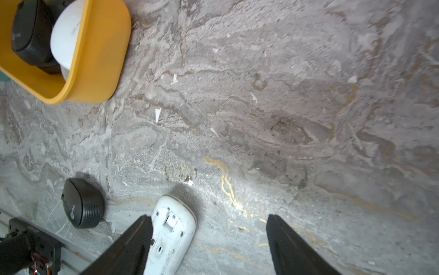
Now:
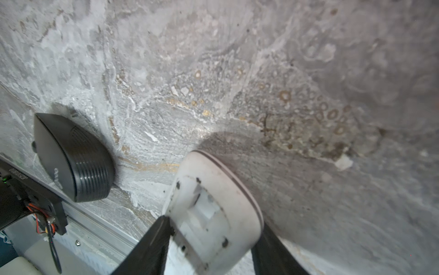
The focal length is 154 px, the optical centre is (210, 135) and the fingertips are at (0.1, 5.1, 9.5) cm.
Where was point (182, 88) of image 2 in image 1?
[137, 159]
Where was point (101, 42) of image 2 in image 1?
[107, 143]
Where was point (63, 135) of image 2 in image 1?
[81, 188]
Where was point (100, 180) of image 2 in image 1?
[95, 213]
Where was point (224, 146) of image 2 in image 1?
[153, 183]
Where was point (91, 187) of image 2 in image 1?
[89, 218]
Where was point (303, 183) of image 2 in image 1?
[181, 194]
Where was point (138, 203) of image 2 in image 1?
[115, 229]
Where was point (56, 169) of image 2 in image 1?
[73, 206]
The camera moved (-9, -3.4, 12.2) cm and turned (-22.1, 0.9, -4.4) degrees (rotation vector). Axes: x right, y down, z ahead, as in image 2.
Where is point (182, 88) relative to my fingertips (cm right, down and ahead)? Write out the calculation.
In image 1: (137, 159)
Lens distortion: small
With the camera's turn undone = (137, 159) rotated by (22.1, -0.9, 4.4) degrees = (133, 93)
Parallax in x = 133 - 182 = -49 px
Pixels from centre = 133 - 210 = -77 px
Depth = (focal length * move right - pixels from centre * move ahead) / parallax = (154 * (-9) - (-77) * 12.2) / (-49) = (-1386 - (-939.4)) / (-49) = -446.6 / (-49) = 9.1 cm
Right of the camera ≈ -1.7 cm
Down from the camera ≈ -2.6 cm
From the fingertips = (right, down, depth) - fingertips = (-1.7, -2.6, 9.1) - (0.1, 5.1, 9.5) = (-1.8, -7.7, -0.4) cm
If I closed now, would that point be between the fingertips? no
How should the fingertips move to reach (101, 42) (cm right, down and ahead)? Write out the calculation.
In image 1: (107, 143)
Lens distortion: small, but non-square pixels can throw off triangulation
Depth by eye ≈ 10.2 cm
Right of the camera ≈ -7.3 cm
Down from the camera ≈ -5.7 cm
From the fingertips = (right, down, depth) - fingertips = (-7.3, -5.7, 10.2) - (0.1, 5.1, 9.5) = (-7.4, -10.8, 0.7) cm
If I closed now, would that point be between the fingertips? no
